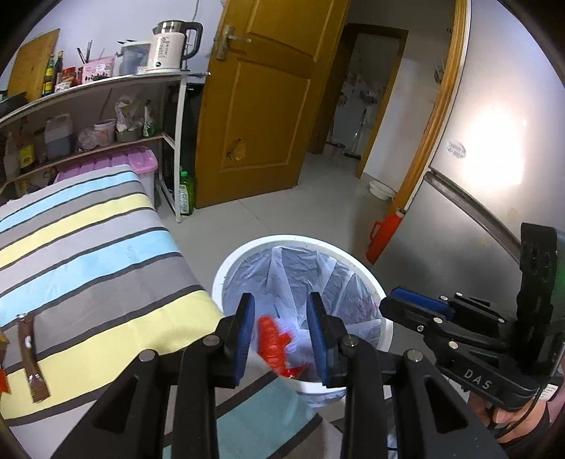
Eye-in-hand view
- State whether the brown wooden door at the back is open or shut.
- The brown wooden door is open.
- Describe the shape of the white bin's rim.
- Round
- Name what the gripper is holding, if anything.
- A red wrapper-like item
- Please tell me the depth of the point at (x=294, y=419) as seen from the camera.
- Approximately 4.6 inches.
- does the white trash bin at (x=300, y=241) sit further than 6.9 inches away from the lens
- Yes.
